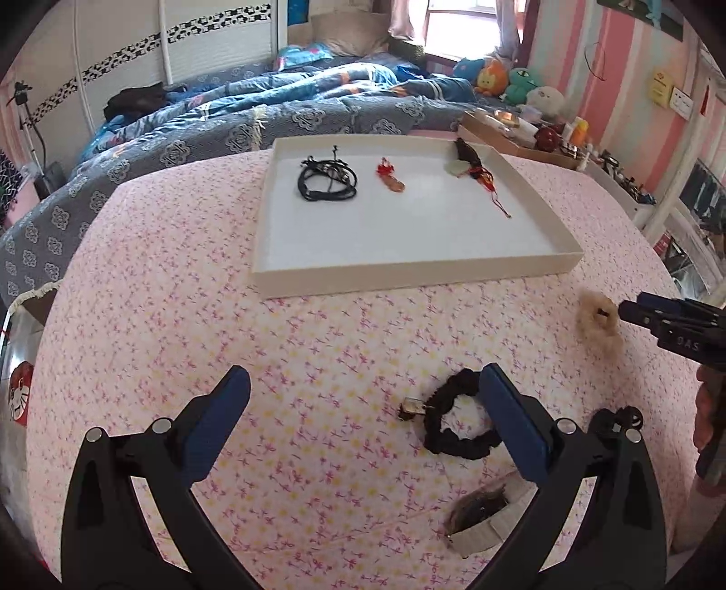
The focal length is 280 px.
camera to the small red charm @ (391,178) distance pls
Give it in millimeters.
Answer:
Roughly 319 mm from the viewpoint.
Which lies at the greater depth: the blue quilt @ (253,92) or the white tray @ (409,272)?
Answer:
The blue quilt is the farther one.
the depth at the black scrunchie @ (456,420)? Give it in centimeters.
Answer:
The black scrunchie @ (456,420) sits about 17 cm away.
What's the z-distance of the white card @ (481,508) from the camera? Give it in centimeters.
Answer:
Looks like 12 cm.
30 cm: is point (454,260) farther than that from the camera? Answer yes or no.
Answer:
No.
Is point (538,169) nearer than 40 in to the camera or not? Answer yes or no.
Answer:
Yes.
